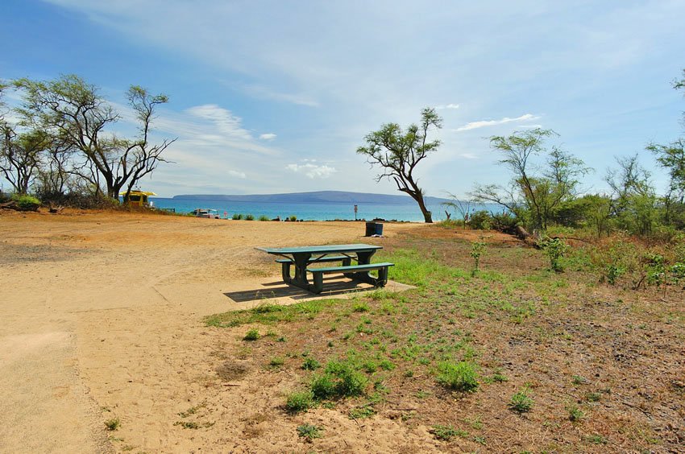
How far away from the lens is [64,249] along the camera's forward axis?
11.0 meters

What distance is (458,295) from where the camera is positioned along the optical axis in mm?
6570

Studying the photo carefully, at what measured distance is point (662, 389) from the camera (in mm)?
3354

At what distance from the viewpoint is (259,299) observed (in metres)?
6.41

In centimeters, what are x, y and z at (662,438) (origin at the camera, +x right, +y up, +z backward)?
(213, -141, -264)

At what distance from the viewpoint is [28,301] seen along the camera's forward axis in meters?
5.91

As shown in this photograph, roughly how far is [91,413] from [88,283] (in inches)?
203

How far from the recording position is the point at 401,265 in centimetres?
945

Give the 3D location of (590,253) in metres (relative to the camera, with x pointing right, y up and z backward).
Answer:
(6.92, -0.75, -11.10)

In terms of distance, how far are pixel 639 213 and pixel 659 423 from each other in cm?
1647

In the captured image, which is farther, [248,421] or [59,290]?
[59,290]

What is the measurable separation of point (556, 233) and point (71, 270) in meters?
15.9

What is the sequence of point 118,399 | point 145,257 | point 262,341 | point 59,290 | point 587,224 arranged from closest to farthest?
point 118,399, point 262,341, point 59,290, point 145,257, point 587,224

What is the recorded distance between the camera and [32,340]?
4.34 metres

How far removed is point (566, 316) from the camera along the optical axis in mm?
5430

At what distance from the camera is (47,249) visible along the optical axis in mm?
10938

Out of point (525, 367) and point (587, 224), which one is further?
point (587, 224)

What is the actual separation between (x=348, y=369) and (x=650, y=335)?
3.75 m

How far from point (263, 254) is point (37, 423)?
868cm

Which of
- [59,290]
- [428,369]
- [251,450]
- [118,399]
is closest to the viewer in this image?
[251,450]

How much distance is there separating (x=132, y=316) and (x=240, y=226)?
15.7 m

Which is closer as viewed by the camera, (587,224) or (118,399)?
(118,399)

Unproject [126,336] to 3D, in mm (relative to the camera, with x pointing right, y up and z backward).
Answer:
(-2478, -1264, -4566)
